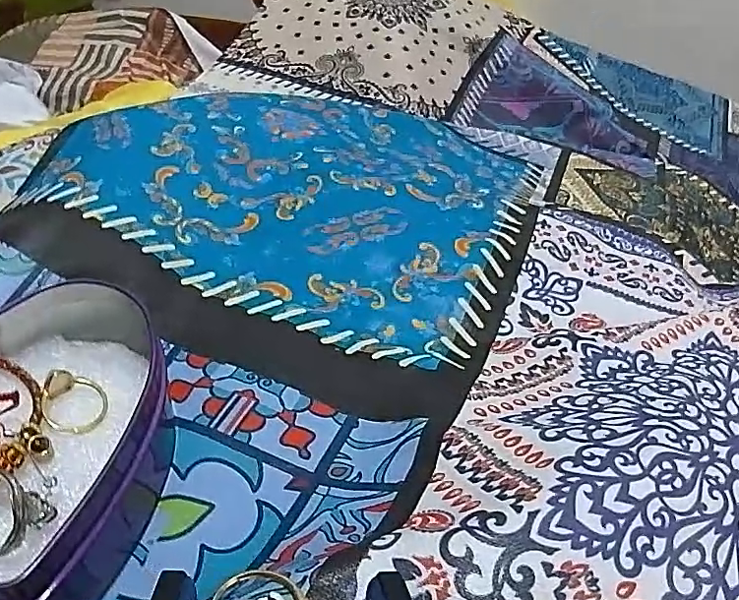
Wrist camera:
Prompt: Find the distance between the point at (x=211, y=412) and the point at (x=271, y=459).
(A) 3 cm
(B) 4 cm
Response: (A)

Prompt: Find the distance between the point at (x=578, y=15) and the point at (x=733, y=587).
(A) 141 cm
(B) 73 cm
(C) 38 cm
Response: (A)

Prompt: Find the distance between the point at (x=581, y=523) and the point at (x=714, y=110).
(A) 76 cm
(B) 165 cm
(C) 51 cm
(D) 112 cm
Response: (A)

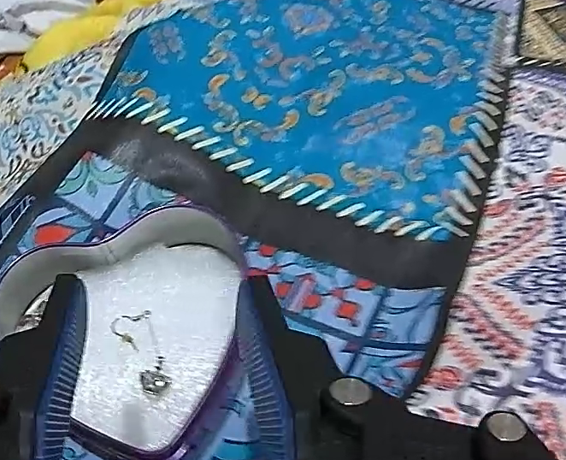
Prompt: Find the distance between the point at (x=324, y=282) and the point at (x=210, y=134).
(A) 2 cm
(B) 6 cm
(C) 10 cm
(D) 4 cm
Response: (C)

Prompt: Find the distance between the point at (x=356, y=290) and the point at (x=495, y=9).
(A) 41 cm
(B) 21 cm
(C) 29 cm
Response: (C)

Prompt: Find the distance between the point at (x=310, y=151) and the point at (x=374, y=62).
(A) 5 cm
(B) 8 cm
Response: (B)

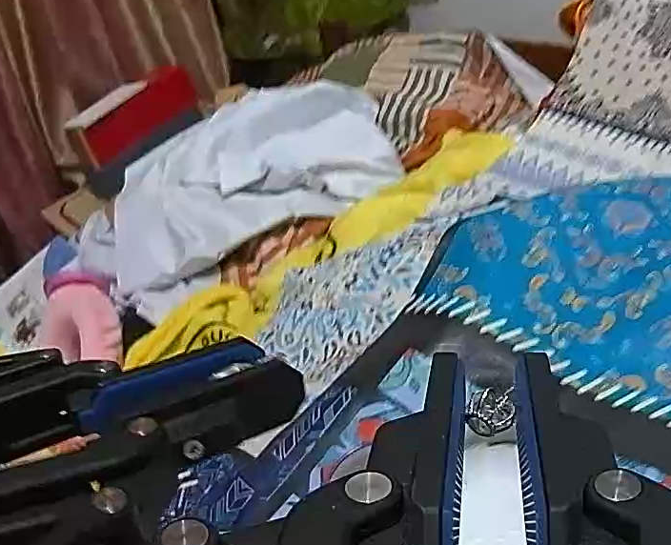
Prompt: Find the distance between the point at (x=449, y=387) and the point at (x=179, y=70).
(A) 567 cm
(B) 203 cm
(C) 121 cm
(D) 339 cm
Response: (C)

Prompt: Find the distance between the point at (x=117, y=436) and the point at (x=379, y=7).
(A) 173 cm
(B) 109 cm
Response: (A)

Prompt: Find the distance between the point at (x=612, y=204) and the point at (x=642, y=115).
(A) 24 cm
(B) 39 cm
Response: (A)

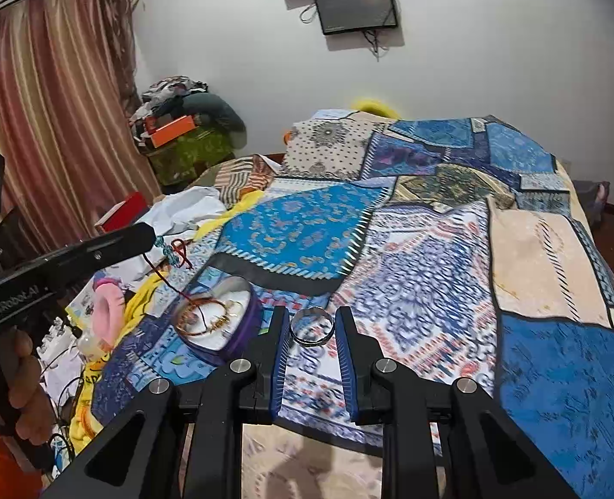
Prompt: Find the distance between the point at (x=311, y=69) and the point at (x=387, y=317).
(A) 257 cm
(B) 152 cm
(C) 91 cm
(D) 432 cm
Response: (B)

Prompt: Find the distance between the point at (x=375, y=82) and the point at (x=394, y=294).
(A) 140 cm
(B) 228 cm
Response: (A)

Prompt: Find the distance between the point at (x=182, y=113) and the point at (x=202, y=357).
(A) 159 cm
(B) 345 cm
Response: (A)

